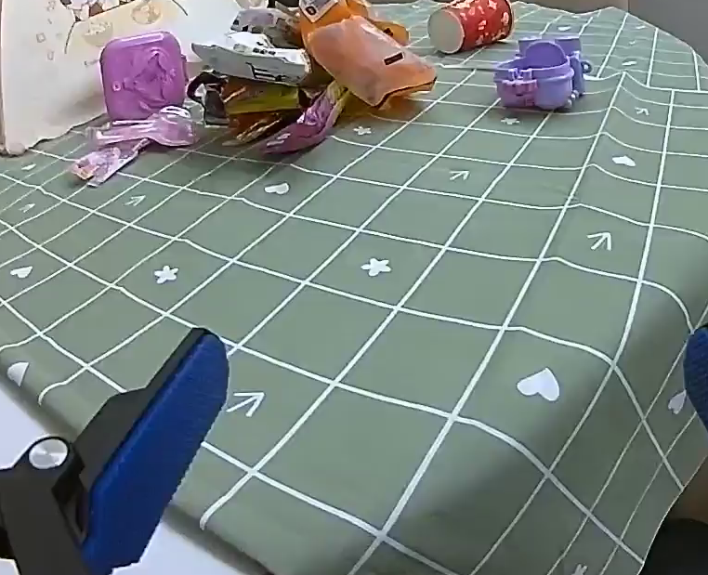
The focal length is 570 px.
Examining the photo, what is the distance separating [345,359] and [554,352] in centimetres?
8.0

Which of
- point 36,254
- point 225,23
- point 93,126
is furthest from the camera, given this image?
point 225,23

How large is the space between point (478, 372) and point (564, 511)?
0.07 meters

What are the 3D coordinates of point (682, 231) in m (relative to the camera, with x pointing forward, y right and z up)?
(0.253, 0.165, 0.023)

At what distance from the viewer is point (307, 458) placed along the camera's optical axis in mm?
185

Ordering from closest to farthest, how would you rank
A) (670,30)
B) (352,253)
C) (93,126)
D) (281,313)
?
(281,313)
(352,253)
(93,126)
(670,30)

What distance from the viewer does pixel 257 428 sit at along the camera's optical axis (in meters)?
0.20

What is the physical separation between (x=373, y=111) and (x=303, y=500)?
0.34m

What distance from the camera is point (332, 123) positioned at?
39.7 centimetres

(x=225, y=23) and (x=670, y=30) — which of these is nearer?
(x=225, y=23)

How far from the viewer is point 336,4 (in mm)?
372

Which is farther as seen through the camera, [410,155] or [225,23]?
[225,23]

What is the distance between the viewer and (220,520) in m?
0.17

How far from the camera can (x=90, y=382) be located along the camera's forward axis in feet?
0.73

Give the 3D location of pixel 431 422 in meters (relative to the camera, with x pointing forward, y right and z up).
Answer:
(0.191, 0.025, -0.047)

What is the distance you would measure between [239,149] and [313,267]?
0.18 m

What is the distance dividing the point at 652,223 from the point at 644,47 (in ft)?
1.30

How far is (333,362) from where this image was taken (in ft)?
0.73

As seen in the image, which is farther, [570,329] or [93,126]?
[93,126]

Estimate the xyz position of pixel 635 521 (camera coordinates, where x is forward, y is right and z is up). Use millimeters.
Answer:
(234, 126, -119)

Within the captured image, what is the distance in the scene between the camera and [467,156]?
0.36 metres

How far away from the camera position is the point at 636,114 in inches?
14.91

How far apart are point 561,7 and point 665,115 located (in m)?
0.79
